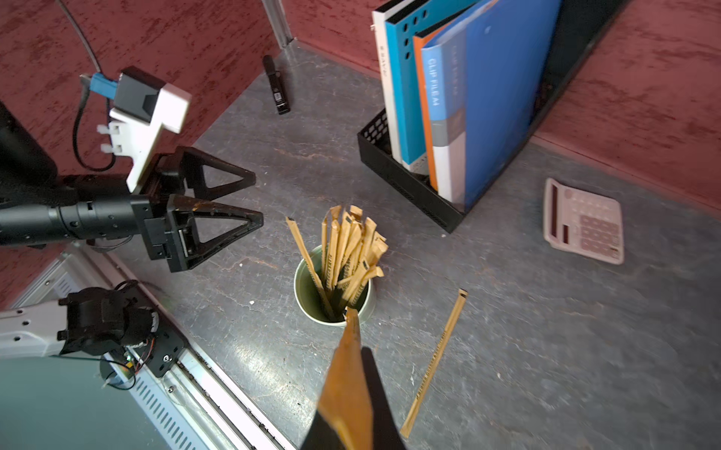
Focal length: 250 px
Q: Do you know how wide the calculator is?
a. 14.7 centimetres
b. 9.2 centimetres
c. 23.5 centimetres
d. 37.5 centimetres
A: a.
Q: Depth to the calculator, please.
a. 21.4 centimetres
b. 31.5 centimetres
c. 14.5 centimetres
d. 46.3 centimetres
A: d.
